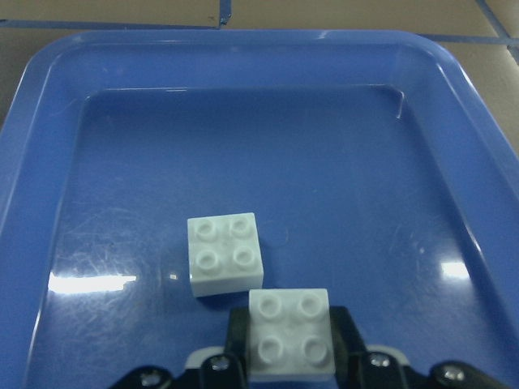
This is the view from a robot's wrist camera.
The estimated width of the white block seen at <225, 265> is 3.2 cm.
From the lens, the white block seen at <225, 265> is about 16.7 cm away.
